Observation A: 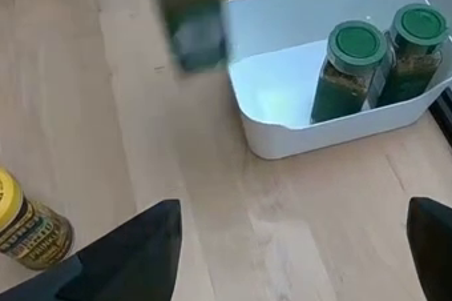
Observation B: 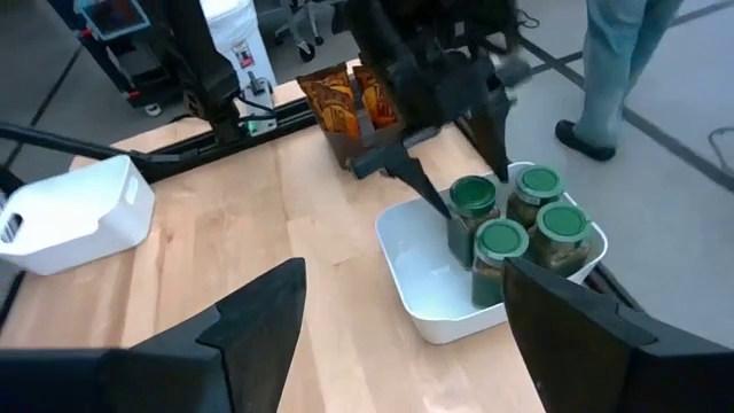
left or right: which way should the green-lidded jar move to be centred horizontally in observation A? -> Left
